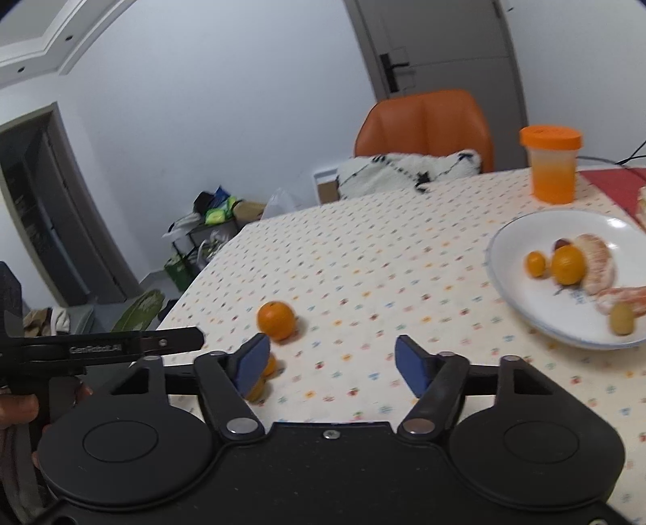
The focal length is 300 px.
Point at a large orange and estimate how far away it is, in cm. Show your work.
Location: (277, 320)
Edges: (267, 303), (285, 338)
Size in pixels = √((285 − 267)² + (338 − 303)²) = 39 px
True size ≈ 4.0 cm
Depth = focal length × true size / size in pixels = 300 × 4.0 / 39 = 30.8 cm
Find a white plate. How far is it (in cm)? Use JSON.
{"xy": [568, 316], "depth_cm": 19.8}
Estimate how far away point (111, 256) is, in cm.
217.2
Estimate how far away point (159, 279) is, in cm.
252.2
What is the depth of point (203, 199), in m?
1.876
